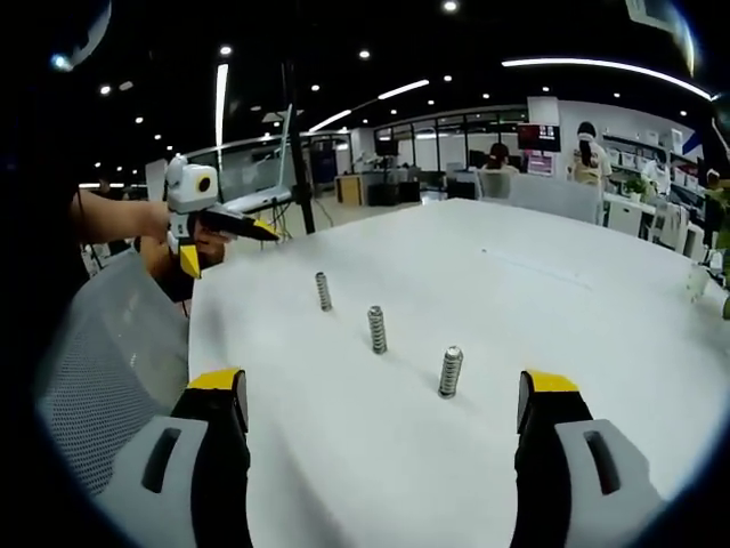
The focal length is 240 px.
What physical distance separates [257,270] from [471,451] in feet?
1.83

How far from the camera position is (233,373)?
115 millimetres

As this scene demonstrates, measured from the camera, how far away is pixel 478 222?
77.3cm

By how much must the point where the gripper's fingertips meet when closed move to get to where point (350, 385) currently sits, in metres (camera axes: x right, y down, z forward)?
(-0.028, 0.056, 0.098)

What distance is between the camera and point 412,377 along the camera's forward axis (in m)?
0.23

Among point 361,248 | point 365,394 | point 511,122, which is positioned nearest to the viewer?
point 365,394

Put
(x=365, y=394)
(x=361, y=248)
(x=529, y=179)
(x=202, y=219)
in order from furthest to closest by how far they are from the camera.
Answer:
(x=529, y=179)
(x=361, y=248)
(x=202, y=219)
(x=365, y=394)

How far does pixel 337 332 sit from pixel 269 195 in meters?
0.48

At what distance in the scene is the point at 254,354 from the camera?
270 mm

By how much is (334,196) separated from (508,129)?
4.65 m

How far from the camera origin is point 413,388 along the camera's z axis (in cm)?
21.3

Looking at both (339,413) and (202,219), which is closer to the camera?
(339,413)

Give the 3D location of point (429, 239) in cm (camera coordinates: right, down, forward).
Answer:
(14.6, -7.9, 63.0)

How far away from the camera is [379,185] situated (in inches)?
205.02

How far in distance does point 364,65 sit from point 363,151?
2.76m

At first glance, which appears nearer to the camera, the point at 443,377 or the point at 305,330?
the point at 443,377

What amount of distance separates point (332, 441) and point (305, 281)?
0.33 metres

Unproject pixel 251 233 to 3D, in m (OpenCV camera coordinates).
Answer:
(-0.181, -0.052, 0.320)

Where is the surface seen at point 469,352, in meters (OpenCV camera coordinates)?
(0.107, 0.094, 0.247)

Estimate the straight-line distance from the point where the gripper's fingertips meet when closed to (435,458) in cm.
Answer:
9.7

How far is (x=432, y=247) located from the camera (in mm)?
571

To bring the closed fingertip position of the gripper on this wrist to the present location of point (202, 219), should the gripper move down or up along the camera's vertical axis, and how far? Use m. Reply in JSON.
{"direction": "up", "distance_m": 0.136}

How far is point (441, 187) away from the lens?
546.7 centimetres

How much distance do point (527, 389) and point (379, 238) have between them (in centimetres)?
60.0

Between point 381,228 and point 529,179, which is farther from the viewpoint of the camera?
point 529,179

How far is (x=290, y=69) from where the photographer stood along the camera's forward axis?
1.891 ft

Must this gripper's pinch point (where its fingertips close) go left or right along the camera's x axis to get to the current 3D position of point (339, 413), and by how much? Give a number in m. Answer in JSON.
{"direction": "left", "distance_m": 0.036}
